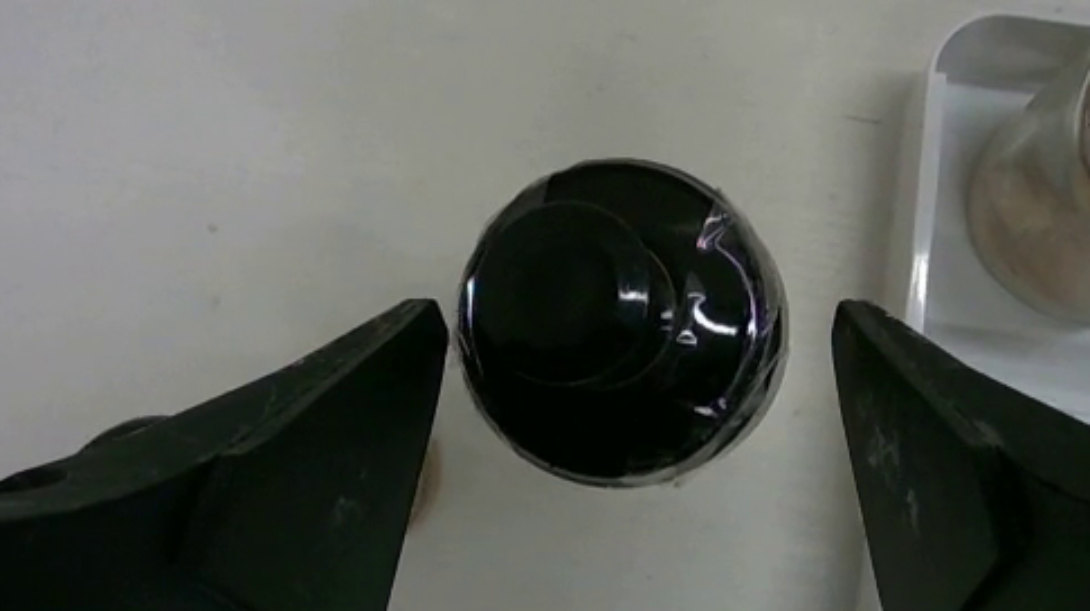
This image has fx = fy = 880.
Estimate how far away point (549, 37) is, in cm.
27.7
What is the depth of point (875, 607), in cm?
21.4
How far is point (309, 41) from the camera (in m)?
0.284
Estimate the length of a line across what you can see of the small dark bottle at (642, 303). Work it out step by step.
True size ~ 5.0 cm
Opposite edges: (507, 439), (736, 210)
Size in pixels = sqrt((736 - 507)**2 + (439 - 210)**2) = 324 px
